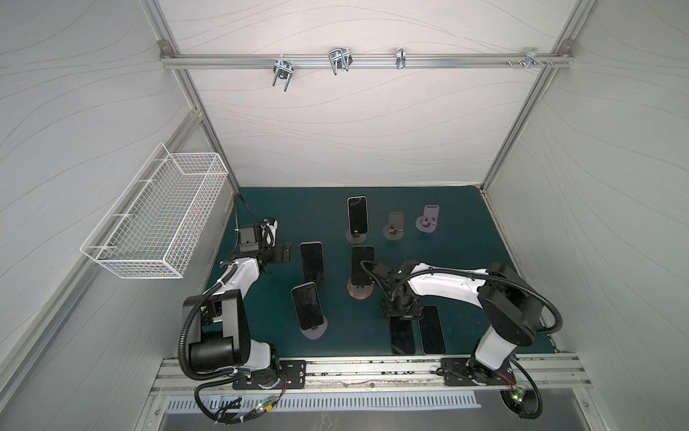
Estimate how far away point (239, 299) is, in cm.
46.1
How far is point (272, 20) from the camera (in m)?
0.762
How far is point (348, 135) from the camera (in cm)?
106.1
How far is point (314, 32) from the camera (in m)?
0.789
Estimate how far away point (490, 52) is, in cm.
83.4
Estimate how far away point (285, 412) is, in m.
0.701
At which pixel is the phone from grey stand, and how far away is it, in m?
(429, 321), 0.838 m
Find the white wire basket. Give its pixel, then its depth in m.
(157, 226), 0.704 m
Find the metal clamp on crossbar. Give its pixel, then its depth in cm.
(284, 69), 82.0 cm
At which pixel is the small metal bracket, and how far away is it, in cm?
(401, 60), 80.3 cm
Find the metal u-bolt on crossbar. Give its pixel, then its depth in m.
(339, 58), 0.791 m
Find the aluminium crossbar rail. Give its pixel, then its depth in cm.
(561, 61), 80.7 cm
